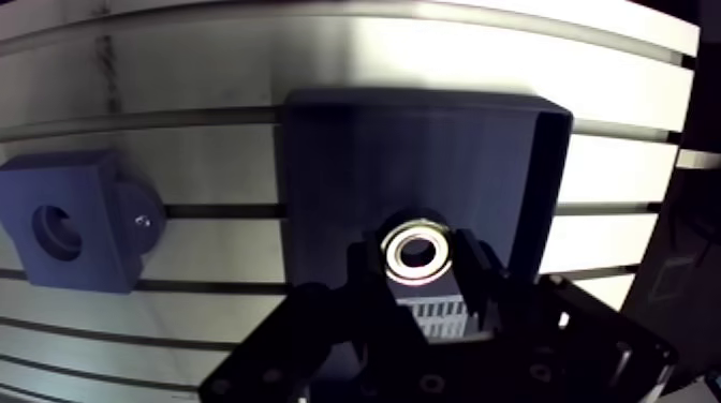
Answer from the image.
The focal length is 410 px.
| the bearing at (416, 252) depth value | 18cm |
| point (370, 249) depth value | 16cm |
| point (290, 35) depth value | 17cm |
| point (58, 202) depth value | 17cm |
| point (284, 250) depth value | 22cm |
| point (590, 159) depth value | 20cm |
